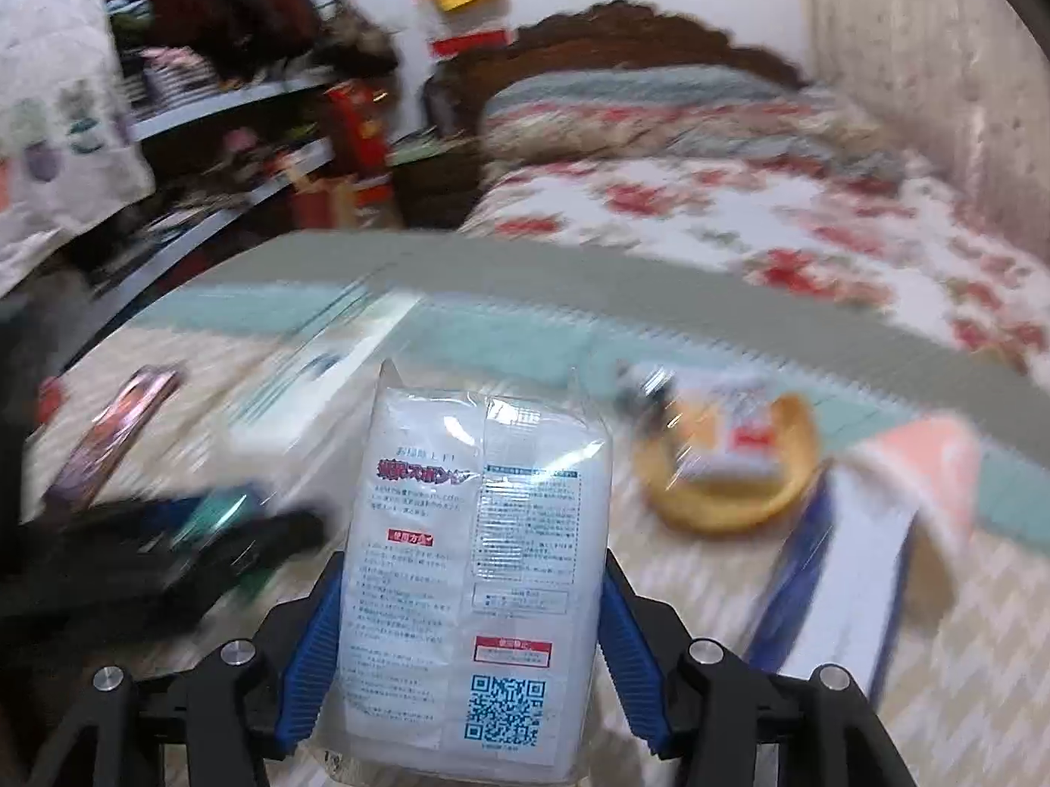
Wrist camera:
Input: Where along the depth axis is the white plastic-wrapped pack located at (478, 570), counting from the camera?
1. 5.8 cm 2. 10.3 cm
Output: 2
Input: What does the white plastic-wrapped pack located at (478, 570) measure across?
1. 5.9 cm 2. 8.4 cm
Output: 1
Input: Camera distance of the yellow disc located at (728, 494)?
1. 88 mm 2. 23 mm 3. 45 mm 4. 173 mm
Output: 4
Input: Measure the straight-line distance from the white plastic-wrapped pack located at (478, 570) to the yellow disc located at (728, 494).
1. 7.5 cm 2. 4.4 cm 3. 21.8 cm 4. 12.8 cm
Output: 4
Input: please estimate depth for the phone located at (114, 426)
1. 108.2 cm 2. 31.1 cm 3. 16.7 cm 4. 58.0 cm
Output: 2
